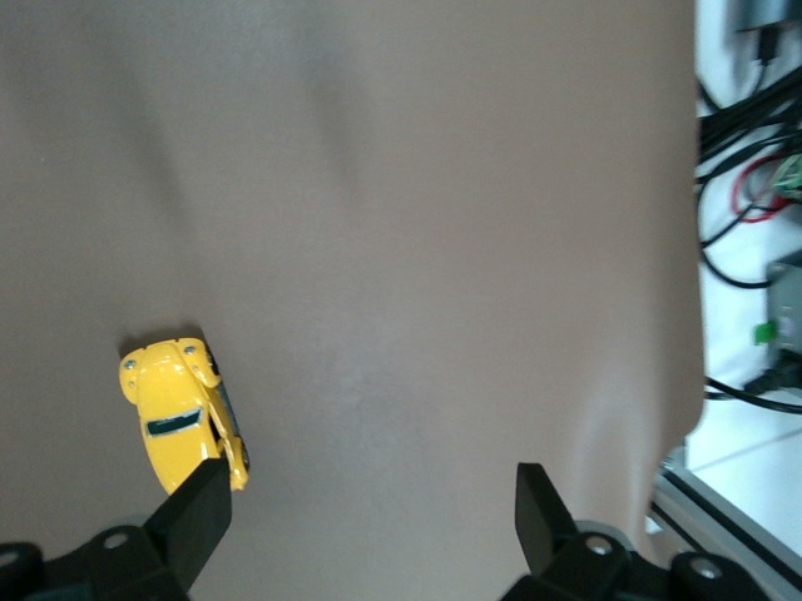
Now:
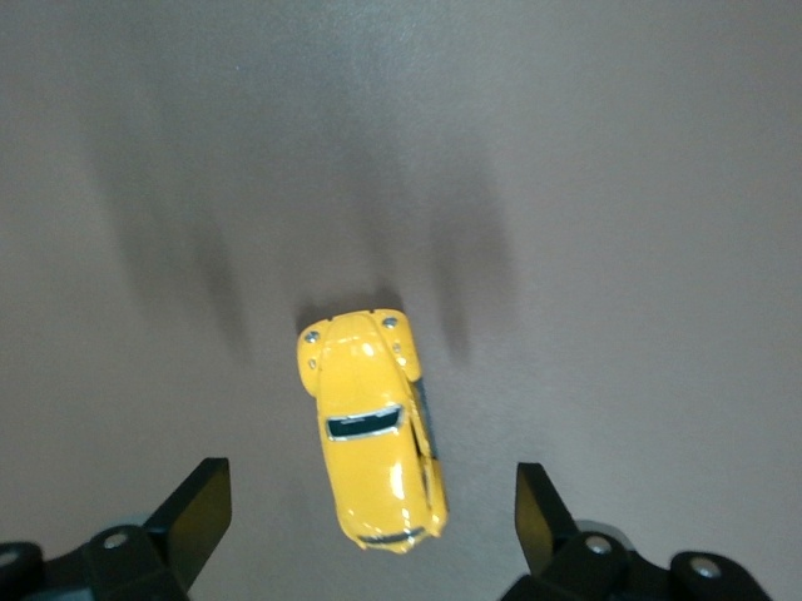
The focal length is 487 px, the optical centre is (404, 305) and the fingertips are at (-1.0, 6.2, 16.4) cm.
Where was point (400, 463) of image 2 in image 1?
[203, 447]
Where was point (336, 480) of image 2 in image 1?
[157, 464]
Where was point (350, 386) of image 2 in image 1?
[161, 397]
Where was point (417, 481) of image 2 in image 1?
[216, 456]
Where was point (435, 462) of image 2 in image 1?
[236, 439]
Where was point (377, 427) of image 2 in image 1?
[184, 424]
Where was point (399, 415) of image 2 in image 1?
[199, 414]
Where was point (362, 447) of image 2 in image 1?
[174, 439]
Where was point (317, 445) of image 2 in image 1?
[140, 441]
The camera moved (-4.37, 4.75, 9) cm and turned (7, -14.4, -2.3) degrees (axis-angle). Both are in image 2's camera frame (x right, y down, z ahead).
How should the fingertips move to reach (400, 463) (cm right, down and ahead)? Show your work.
Match in image 1: (203, 447)
Lens distortion: small
With the camera's turn undone = (203, 447) rotated by (-7, 14.4, 2.3) degrees = (324, 496)
Shift in x = 324 - 400 = -76 px
Pixels from centre = 324 - 404 = -80 px
Depth = (focal length * move right - pixels from centre * move ahead) / shift = (487 * (-4.37) - (-80) * 9) / (-76) = (-2128.19 - (-720)) / (-76) = -1408.19 / (-76) = 18.5 cm
Right of the camera = (x - centre x) * depth / focal length = (400 - 404) * 18.5 / 487 = -0.2 cm
Down from the camera = (y - centre y) * depth / focal length = (463 - 305) * 18.5 / 487 = 6.0 cm
Offset = (right, down, depth) - fingertips = (-0.2, 6.0, 18.5) - (-1.0, 6.2, 16.4) = (0.8, -0.2, 2.1) cm
Between the fingers? no
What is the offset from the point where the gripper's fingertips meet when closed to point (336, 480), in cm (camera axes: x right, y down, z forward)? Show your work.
Match in image 1: (157, 464)
Lens distortion: small
With the camera's turn undone = (157, 464) rotated by (-7, 14.4, 2.3) degrees = (282, 508)
Shift in x = 282 - 336 = -54 px
Pixels from centre = 282 - 404 = -122 px
Depth = (focal length * move right - pixels from centre * move ahead) / shift = (487 * (-4.37) - (-122) * 9) / (-54) = (-2128.19 - (-1098)) / (-54) = -1030.19 / (-54) = 19.1 cm
Right of the camera = (x - centre x) * depth / focal length = (336 - 404) * 19.1 / 487 = -2.7 cm
Down from the camera = (y - centre y) * depth / focal length = (480 - 305) * 19.1 / 487 = 6.9 cm
Offset = (right, down, depth) - fingertips = (-2.7, 6.9, 19.1) - (-1.0, 6.2, 16.4) = (-1.7, 0.7, 2.7) cm
Between the fingers? no
